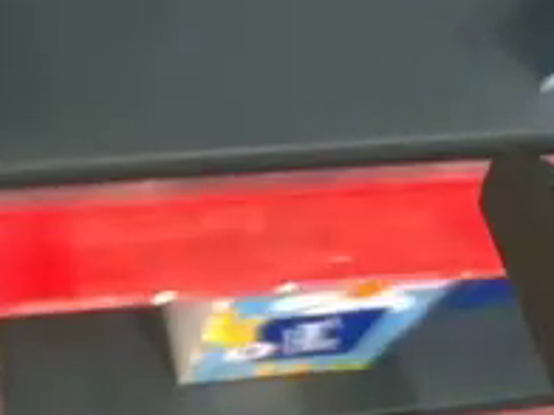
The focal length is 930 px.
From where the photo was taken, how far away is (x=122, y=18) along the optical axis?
0.908 feet

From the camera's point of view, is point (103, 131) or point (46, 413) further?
point (46, 413)

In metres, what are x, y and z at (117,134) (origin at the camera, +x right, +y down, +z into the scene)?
(-0.045, -0.020, 0.258)

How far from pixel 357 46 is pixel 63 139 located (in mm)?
93

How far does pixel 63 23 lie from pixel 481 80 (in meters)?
0.124

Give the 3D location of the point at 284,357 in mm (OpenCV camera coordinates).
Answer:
(1, 95, 610)

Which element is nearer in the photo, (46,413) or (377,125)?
(377,125)

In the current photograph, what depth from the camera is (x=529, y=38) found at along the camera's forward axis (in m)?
0.307

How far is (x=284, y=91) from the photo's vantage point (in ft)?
0.912

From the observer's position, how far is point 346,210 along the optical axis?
273 millimetres

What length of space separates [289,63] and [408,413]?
45.5cm

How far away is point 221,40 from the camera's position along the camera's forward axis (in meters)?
0.281

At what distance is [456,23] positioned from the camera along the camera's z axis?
303mm

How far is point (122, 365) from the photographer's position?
652 millimetres

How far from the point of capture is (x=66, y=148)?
25.2 centimetres

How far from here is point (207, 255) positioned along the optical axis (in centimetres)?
26.9

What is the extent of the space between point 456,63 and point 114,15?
10.2 centimetres

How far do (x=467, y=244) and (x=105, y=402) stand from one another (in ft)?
1.330

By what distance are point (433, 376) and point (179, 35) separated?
0.476 m

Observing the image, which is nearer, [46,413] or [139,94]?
[139,94]

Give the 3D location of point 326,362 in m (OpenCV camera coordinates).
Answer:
(0.028, 0.104, 0.645)
